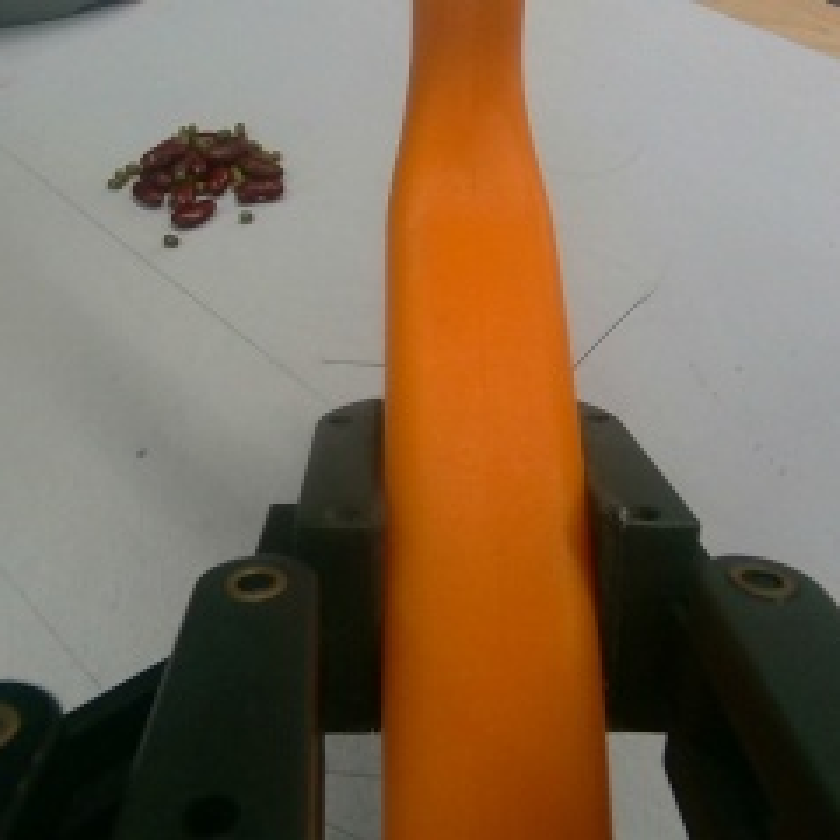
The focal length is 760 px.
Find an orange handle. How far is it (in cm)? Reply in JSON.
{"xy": [495, 722], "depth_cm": 7.3}
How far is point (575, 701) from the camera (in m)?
0.074
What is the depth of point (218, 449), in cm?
21.1
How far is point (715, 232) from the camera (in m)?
0.272
